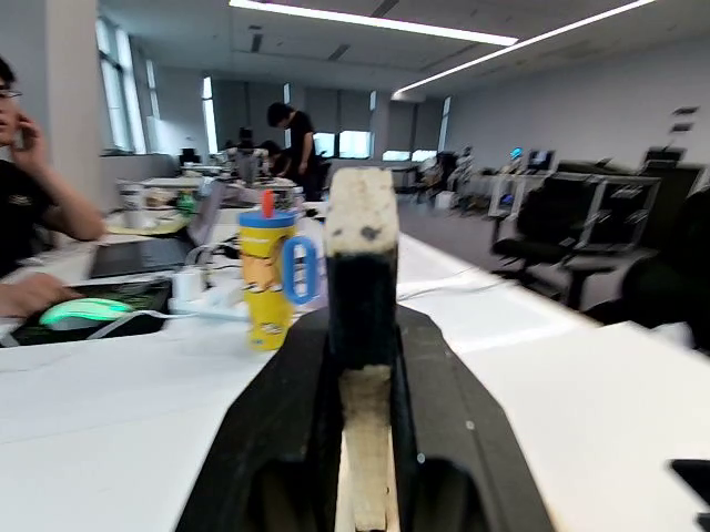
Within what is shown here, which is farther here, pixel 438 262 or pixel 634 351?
pixel 438 262

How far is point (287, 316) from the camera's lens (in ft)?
1.721

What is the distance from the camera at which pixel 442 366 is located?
0.214 feet

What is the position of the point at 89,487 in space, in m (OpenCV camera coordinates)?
(-0.250, 0.181, 0.305)

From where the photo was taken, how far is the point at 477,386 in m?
0.062

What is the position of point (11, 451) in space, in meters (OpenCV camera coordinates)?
(-0.357, 0.165, 0.333)

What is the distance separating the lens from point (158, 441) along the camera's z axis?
1.176 ft

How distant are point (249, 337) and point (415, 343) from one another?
21.33 inches

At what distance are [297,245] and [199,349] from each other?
0.235 m

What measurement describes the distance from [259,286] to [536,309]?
554 mm

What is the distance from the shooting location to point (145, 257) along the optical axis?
3.008ft

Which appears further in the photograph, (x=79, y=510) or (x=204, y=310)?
(x=204, y=310)

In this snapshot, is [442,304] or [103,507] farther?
[442,304]

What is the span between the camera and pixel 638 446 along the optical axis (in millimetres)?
367

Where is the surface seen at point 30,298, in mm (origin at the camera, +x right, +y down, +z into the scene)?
(-581, 16, 585)

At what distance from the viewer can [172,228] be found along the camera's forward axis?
1173mm

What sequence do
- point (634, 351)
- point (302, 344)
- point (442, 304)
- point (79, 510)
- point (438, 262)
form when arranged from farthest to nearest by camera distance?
point (438, 262) → point (442, 304) → point (634, 351) → point (79, 510) → point (302, 344)

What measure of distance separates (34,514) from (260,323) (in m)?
0.303

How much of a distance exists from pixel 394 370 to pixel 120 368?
543 mm

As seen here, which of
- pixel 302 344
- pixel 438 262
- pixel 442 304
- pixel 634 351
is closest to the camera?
pixel 302 344

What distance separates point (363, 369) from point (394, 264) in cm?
2.4

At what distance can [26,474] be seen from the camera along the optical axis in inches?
12.23

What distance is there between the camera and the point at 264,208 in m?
0.462
